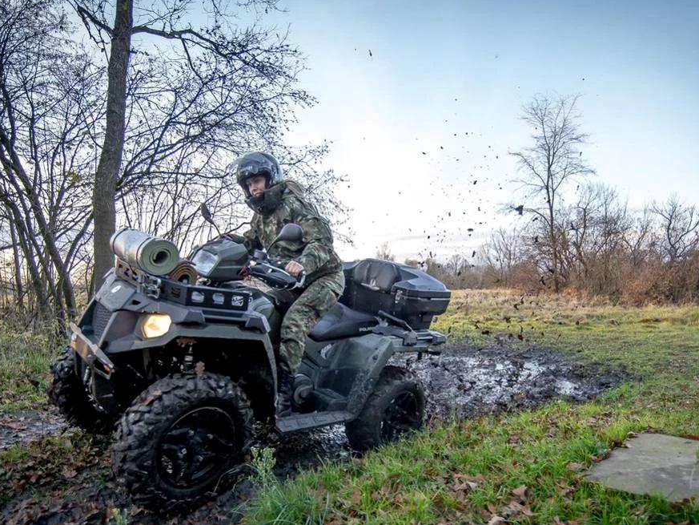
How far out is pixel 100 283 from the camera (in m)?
8.21

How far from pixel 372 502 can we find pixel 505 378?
16.0 ft

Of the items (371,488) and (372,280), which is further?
(372,280)

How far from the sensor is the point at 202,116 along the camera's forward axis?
364 inches

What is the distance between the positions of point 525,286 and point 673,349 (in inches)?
423

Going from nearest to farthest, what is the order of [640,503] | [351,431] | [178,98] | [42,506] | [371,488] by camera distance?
[640,503]
[371,488]
[42,506]
[351,431]
[178,98]

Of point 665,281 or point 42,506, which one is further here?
point 665,281

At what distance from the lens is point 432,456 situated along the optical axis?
10.7ft

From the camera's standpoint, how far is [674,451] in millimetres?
2520

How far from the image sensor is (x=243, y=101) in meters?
9.31

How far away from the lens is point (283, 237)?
3151mm

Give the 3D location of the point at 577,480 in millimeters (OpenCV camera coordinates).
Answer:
(1075, 1025, 2272)

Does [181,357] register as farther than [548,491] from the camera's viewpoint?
Yes

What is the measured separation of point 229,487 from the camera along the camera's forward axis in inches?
127

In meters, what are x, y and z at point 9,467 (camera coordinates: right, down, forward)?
(-2.49, 1.51, 3.86)

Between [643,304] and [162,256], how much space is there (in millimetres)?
15056

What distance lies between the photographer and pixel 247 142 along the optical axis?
9.63m

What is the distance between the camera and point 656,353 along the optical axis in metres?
7.80

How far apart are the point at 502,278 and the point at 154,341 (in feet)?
56.7

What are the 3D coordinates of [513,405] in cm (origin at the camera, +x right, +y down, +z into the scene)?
(184, 160, 546)

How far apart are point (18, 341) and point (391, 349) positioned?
6012mm

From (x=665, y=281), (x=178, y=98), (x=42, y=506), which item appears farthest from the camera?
(x=665, y=281)

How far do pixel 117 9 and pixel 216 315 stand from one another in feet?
25.6
